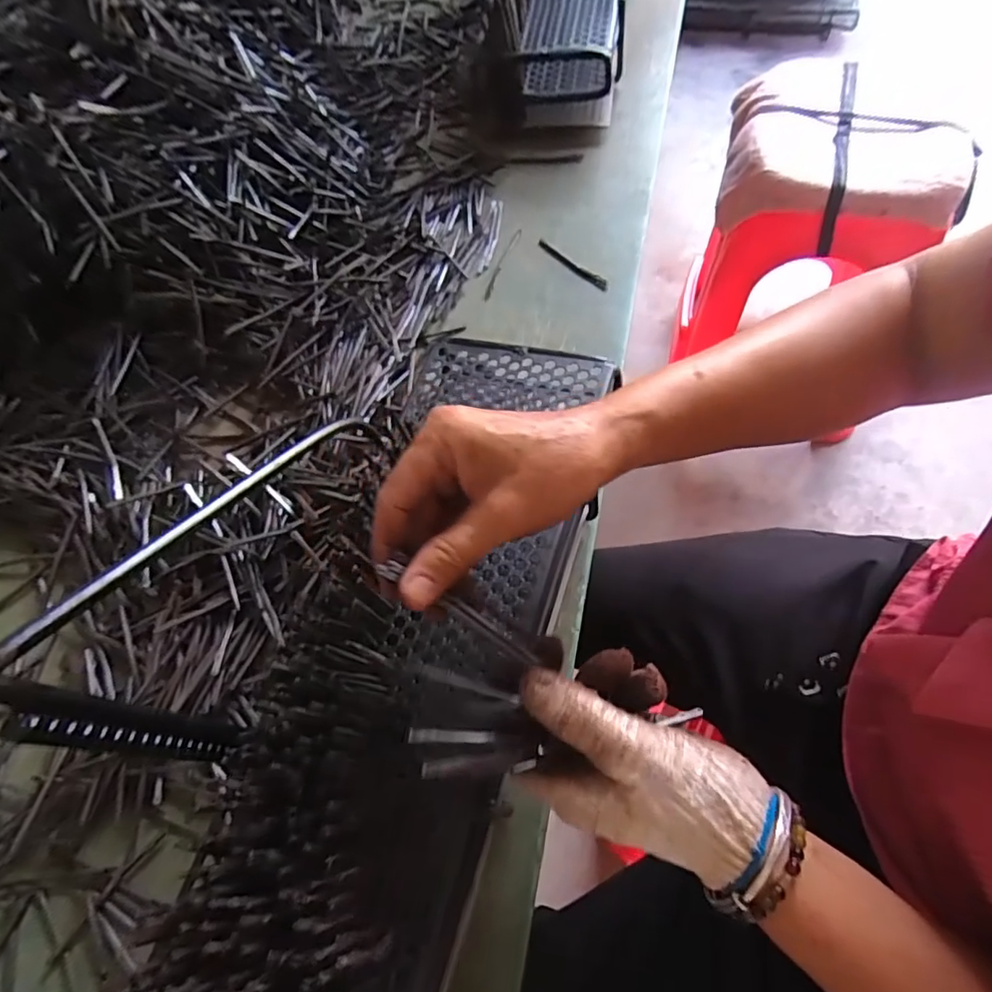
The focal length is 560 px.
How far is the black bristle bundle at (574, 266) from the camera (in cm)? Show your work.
Endpoints: (537, 243), (607, 289)
True size ~ 8.2 cm
Size in the image = sqrt((607 - 537)**2 + (289 - 243)**2) = 84 px
Distance from the camera = focal length * true size / size in the image = 560 * 8.2 / 84 = 54.7 cm
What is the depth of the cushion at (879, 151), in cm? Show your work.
Endpoints: (726, 151), (979, 149)
True size ~ 36.9 cm
Size in the image = sqrt((979 - 726)**2 + (151 - 149)**2) = 253 px
Distance from the camera = focal length * true size / size in the image = 560 * 36.9 / 253 = 81.7 cm
